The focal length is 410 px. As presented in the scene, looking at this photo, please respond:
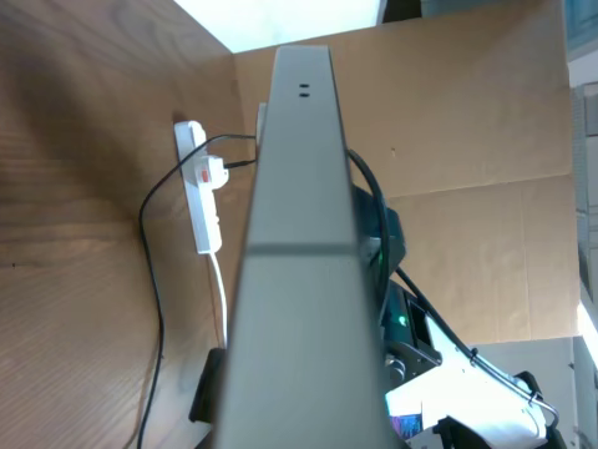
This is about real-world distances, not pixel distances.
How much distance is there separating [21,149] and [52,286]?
0.113 meters

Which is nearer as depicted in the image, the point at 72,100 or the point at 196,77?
the point at 72,100

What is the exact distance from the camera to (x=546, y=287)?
0.993 metres

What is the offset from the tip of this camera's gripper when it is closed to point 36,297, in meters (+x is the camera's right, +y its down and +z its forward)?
(-0.209, 0.024, 0.229)

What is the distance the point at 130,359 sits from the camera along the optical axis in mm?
437

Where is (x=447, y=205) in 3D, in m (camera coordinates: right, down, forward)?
(0.369, -0.048, 0.989)

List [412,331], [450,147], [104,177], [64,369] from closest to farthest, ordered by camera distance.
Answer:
1. [412,331]
2. [64,369]
3. [104,177]
4. [450,147]

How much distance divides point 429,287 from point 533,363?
3201mm

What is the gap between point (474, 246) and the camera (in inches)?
39.37

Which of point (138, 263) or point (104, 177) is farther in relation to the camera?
point (138, 263)

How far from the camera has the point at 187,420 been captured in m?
0.067

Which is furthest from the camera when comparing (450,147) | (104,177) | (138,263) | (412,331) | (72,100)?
(450,147)

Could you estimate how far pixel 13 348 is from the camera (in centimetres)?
29.7

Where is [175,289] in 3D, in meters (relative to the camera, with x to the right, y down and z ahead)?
(-0.168, 0.089, 0.555)

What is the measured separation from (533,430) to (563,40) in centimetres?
87.4

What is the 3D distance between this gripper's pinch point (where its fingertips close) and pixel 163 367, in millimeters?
461

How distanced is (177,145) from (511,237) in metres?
0.812

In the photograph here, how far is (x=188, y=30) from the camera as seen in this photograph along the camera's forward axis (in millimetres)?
730

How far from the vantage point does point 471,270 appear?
1.013 m

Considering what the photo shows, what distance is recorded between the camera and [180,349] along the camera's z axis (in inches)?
21.63

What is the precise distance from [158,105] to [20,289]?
13.66 inches

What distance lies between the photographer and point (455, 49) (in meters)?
0.915

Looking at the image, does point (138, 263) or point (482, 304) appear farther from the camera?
point (482, 304)

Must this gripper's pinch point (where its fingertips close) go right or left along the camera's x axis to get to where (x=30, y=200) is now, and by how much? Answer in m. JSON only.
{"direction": "left", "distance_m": 0.218}

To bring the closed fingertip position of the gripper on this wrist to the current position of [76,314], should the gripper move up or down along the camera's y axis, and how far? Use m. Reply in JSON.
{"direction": "down", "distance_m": 0.047}

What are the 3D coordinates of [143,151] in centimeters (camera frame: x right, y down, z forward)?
(-19.7, -9.3, 52.3)

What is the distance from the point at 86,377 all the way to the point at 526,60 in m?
1.020
